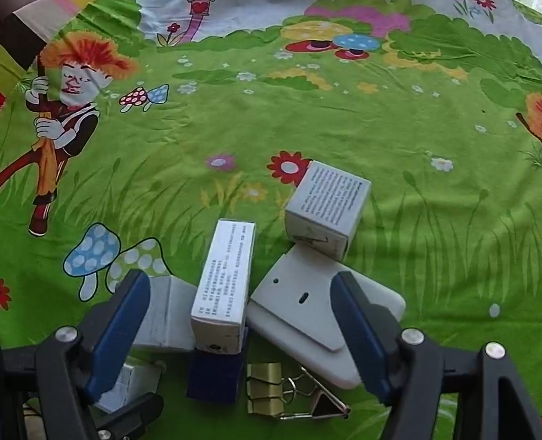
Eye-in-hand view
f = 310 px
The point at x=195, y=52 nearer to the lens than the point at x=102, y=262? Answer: No.
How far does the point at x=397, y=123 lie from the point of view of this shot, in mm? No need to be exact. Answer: 248
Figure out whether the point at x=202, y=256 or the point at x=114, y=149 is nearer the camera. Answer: point at x=202, y=256
